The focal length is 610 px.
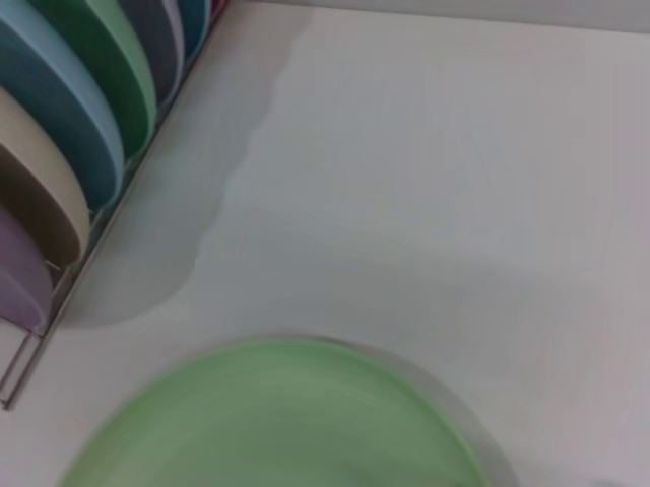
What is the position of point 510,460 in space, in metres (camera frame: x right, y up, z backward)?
(0.071, -0.086, -0.249)

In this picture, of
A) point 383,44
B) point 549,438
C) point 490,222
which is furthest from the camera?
point 383,44

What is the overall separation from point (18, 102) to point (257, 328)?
14.8 cm

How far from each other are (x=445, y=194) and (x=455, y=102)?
2.41 inches

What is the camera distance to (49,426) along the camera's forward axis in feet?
1.02

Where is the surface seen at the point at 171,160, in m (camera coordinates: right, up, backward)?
(-0.100, 0.052, -0.382)

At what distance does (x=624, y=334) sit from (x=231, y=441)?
0.18 metres

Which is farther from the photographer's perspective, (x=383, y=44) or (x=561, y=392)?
(x=383, y=44)

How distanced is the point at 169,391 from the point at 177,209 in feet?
0.37

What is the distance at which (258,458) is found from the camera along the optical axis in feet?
0.90

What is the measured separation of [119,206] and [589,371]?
0.27 metres

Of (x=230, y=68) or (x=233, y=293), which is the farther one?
(x=230, y=68)

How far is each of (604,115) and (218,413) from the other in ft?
0.80

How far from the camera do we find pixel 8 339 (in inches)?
13.52

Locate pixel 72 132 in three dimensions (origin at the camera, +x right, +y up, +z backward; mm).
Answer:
(-119, 52, -286)

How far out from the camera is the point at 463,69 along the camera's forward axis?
35.8 cm

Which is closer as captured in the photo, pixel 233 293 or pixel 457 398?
pixel 457 398

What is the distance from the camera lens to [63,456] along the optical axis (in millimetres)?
302

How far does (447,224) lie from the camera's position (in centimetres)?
30.9

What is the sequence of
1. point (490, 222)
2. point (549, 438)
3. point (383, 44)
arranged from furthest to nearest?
1. point (383, 44)
2. point (490, 222)
3. point (549, 438)

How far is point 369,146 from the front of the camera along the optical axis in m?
0.35

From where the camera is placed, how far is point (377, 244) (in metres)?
0.31

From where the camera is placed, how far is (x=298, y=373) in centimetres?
28.5
